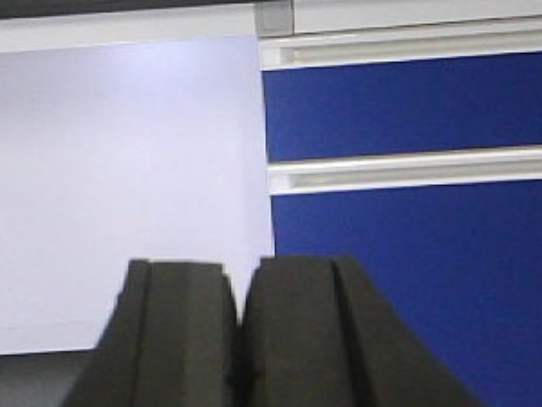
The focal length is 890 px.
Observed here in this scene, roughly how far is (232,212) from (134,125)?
0.666 feet

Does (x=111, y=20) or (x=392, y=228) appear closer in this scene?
(x=111, y=20)

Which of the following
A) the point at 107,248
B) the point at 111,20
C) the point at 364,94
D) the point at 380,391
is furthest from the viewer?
the point at 107,248

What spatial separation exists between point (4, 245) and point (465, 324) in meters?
0.718

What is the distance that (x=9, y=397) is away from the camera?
1468 mm

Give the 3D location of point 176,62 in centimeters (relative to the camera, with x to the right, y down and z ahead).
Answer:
(-13.3, -19.7, 123.9)

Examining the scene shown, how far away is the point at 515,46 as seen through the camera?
0.900m

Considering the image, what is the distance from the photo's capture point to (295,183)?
0.971 meters

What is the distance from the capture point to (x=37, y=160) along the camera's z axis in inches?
51.76

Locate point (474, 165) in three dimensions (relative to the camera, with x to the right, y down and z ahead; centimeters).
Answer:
(21.7, -4.1, 97.0)

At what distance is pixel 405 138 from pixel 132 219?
55.8cm

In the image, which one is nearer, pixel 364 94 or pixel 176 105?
pixel 364 94

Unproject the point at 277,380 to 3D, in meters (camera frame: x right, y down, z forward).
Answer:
(0.001, 0.018, 0.093)

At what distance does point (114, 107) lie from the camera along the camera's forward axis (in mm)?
1273

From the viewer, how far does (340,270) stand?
4.40 inches

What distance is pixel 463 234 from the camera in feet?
3.304

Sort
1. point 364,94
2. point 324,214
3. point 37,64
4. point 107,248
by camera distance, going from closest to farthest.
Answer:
point 364,94
point 324,214
point 37,64
point 107,248

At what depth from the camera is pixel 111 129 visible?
1292 millimetres

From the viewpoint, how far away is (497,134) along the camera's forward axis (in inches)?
37.45

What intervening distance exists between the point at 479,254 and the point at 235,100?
42.8cm

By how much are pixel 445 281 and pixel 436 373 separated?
0.965 m

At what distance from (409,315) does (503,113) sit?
0.266 meters

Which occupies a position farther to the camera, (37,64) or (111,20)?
(37,64)
